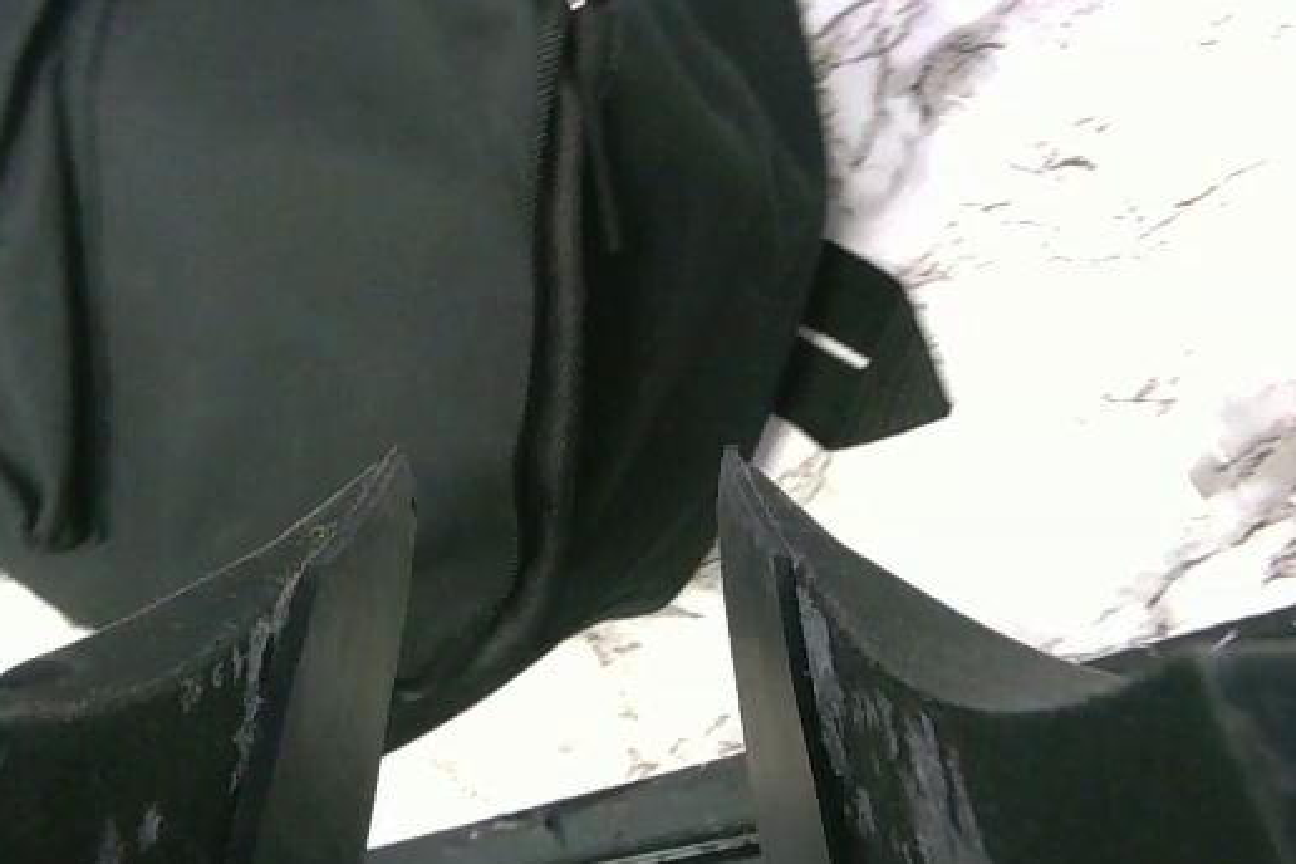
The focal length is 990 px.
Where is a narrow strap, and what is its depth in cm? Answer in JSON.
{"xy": [845, 405], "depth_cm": 28.9}
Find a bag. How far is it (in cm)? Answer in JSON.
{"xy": [305, 111], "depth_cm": 24.8}
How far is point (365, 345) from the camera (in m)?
0.247
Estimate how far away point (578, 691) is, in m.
0.371
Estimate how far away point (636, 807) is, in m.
0.370
